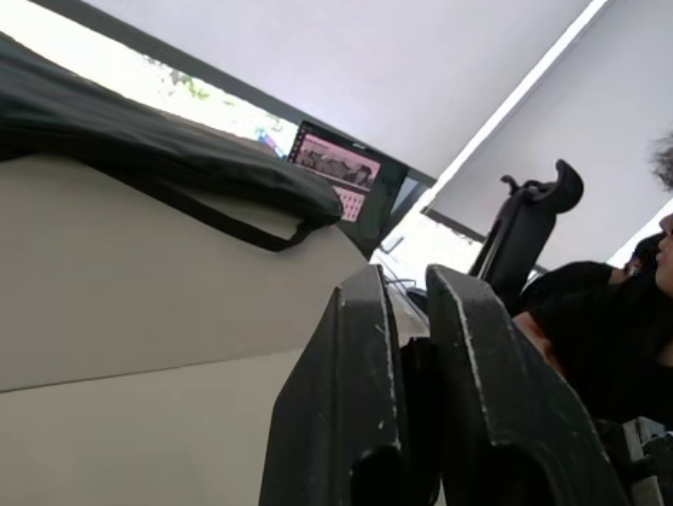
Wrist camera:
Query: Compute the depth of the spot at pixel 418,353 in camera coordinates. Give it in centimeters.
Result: The spot at pixel 418,353 sits about 8.1 cm away.
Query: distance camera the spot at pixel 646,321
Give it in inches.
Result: It's roughly 33.8 in from the lens.
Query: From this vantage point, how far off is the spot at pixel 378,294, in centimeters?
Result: Maybe 8.0 cm.
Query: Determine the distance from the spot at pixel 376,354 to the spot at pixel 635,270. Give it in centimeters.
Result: Straight line: 95.7 cm.
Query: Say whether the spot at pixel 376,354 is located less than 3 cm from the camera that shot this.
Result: nope
